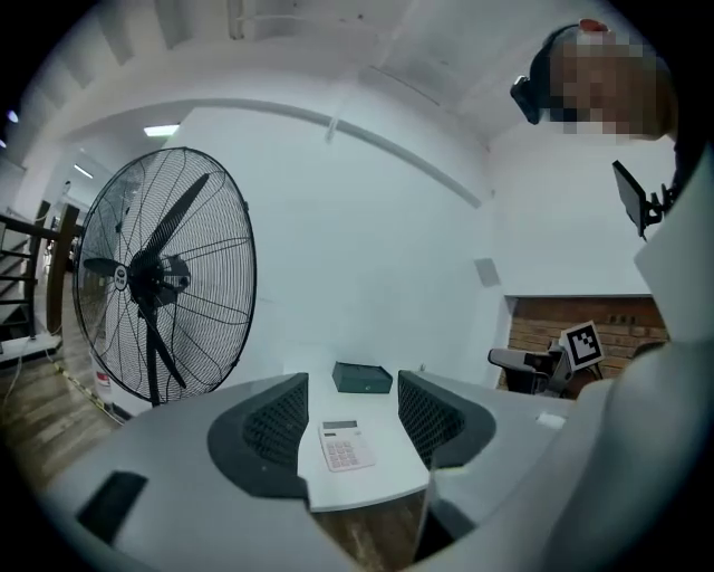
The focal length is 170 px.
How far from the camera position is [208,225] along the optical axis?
0.36 meters

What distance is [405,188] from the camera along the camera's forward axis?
0.98m

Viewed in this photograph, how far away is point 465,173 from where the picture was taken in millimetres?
1132

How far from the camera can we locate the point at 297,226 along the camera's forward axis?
771 millimetres

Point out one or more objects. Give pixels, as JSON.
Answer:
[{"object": "calculator", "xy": [347, 445]}]

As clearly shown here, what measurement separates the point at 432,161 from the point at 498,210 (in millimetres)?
774

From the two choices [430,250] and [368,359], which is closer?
[368,359]

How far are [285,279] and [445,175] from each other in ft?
4.30

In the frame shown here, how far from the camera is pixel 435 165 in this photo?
3.341 ft

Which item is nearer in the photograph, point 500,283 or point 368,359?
point 368,359

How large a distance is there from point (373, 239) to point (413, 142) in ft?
2.81

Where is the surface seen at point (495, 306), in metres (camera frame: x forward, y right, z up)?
(1.045, 1.028, -0.154)

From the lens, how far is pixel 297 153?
0.78 m

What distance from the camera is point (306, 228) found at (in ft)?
2.57

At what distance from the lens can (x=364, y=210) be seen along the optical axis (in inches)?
34.80

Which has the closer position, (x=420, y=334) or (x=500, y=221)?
(x=420, y=334)

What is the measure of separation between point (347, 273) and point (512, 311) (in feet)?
4.37

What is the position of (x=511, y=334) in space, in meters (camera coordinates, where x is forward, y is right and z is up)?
(1.029, 1.213, -0.383)
